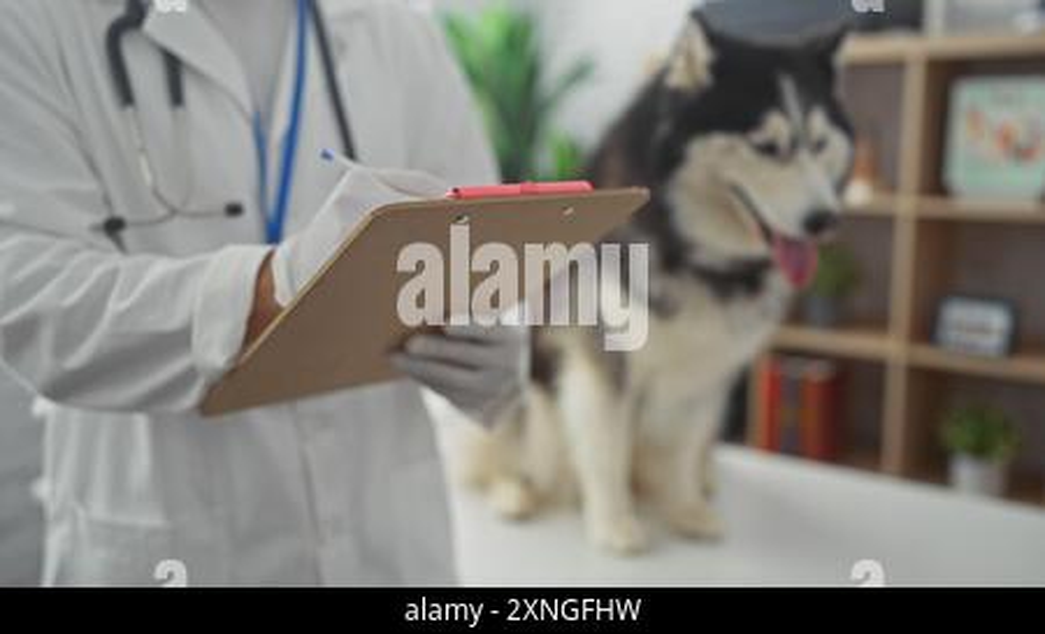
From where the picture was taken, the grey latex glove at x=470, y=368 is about 46.6 inches away.
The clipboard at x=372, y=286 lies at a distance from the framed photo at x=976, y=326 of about 79.1 inches.
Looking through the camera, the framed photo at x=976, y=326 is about 107.0 inches away.
